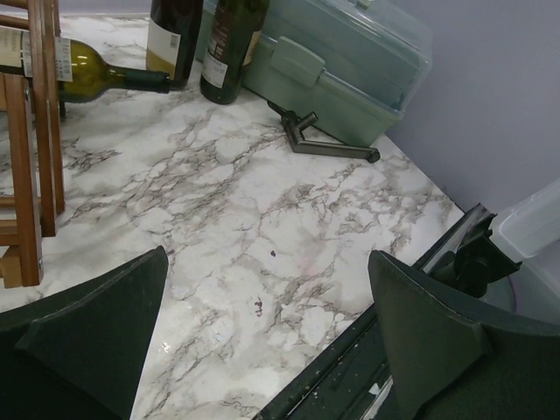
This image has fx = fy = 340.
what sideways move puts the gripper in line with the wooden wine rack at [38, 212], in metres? Maybe 0.150 metres left.
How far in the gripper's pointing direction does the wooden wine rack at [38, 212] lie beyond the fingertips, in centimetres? 5.9 centimetres more.
